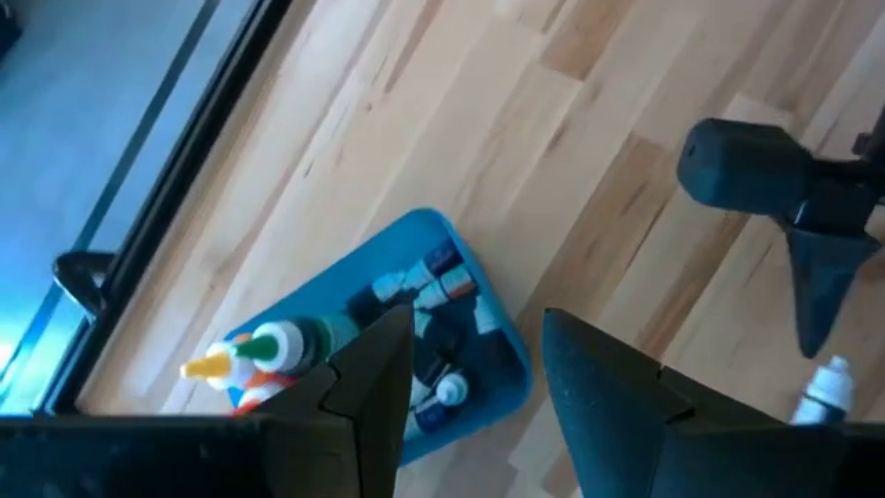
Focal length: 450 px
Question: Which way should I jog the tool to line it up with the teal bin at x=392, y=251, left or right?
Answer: left

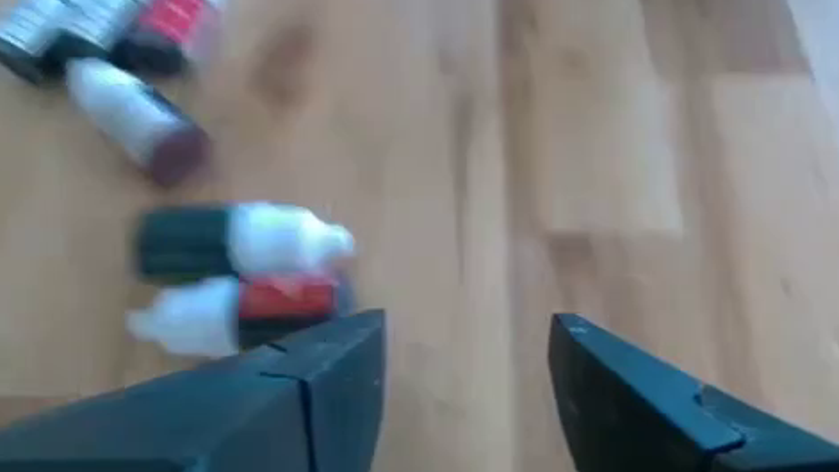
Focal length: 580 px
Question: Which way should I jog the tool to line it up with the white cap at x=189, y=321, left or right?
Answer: left

